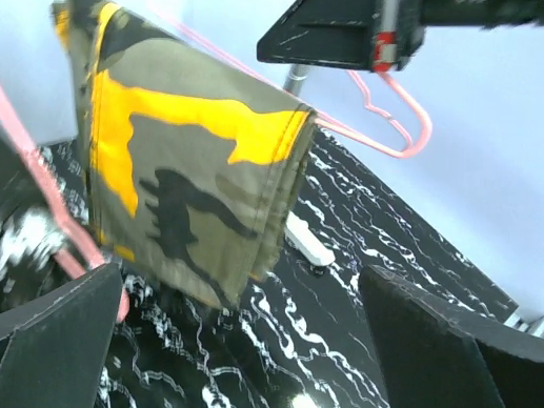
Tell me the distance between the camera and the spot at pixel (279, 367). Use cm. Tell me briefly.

Somewhere near 55.4 cm.

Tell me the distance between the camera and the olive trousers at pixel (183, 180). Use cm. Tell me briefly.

Somewhere near 34.7 cm.

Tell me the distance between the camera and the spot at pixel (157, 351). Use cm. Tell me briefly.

Somewhere near 51.8 cm.

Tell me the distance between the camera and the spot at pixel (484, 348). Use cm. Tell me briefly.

Somewhere near 8.1 cm.

